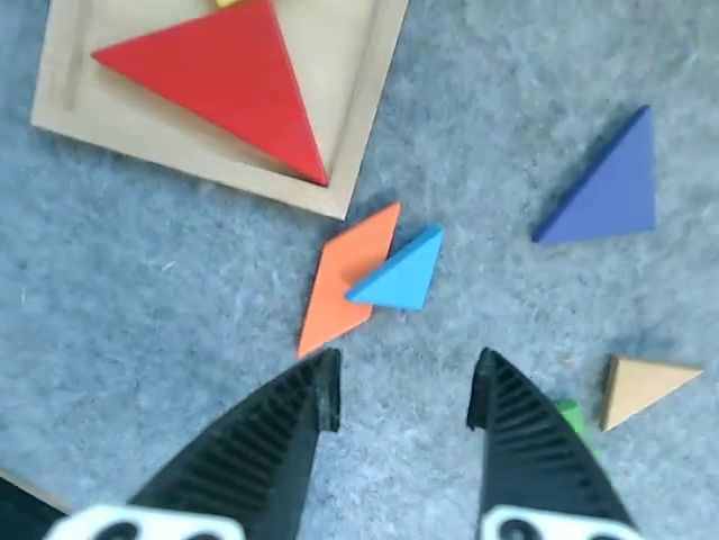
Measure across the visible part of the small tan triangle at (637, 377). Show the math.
Real size ≈ 2.4 cm
Edge pixels: (624, 355), (654, 403)
Size in the image = √((654 - 624)² + (403 - 355)²) = 57 px
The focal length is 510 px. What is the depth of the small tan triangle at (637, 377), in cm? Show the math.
Depth = focal length · real size / size in the image = 510 · 2.4 / 57 = 21.5 cm
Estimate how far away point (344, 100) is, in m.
0.19
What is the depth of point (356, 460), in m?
0.22
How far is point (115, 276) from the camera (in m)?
0.20
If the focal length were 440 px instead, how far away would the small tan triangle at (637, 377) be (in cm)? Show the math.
Depth = focal length · real size / size in the image = 440 · 2.4 / 57 = 18.5 cm
